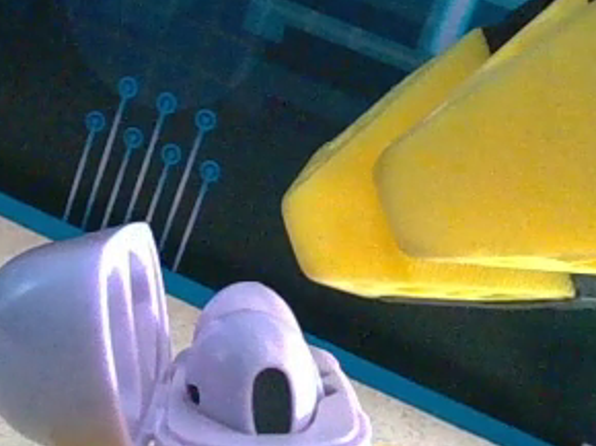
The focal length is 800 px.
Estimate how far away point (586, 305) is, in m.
0.172
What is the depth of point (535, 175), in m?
0.103
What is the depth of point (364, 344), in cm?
66.7
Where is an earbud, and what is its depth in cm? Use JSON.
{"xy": [247, 362], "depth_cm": 7.1}
